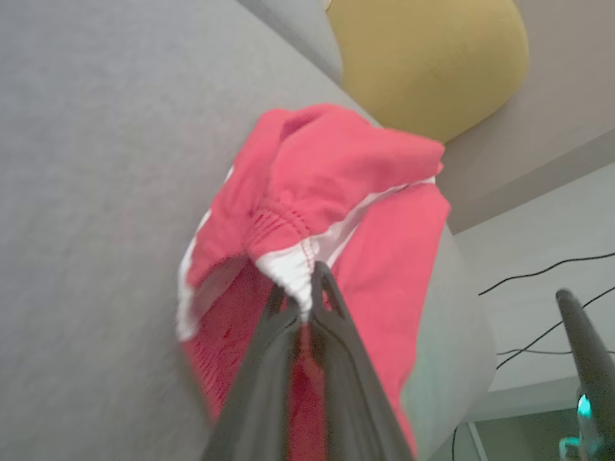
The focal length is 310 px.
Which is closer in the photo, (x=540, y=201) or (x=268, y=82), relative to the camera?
(x=268, y=82)

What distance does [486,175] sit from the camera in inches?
32.66

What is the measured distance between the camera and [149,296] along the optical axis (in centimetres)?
11.3

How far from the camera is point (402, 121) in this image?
0.751m

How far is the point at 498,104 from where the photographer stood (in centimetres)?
78.7

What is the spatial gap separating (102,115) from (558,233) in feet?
3.579

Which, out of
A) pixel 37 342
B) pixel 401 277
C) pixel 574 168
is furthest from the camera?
pixel 574 168

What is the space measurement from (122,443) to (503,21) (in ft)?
2.811

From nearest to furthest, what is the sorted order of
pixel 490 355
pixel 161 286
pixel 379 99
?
pixel 161 286 → pixel 490 355 → pixel 379 99

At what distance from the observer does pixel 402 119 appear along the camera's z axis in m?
0.745

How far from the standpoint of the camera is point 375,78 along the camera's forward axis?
0.719 metres

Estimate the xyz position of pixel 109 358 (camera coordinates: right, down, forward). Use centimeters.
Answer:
(-6.3, 4.1, 9.6)

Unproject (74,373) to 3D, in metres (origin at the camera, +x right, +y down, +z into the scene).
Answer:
(-0.069, 0.043, 0.088)

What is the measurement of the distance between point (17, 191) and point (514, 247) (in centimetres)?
110.5

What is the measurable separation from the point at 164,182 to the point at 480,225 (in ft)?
3.503

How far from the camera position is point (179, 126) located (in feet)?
0.518

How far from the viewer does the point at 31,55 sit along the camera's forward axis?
115mm

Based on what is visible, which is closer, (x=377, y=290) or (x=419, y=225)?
(x=377, y=290)

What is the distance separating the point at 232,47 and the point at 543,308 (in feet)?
3.327

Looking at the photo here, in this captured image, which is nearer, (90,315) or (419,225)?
(90,315)

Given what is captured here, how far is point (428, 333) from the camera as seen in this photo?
0.309m

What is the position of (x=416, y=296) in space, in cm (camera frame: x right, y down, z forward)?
(5.1, 3.1, 14.7)

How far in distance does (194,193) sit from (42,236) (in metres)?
0.063
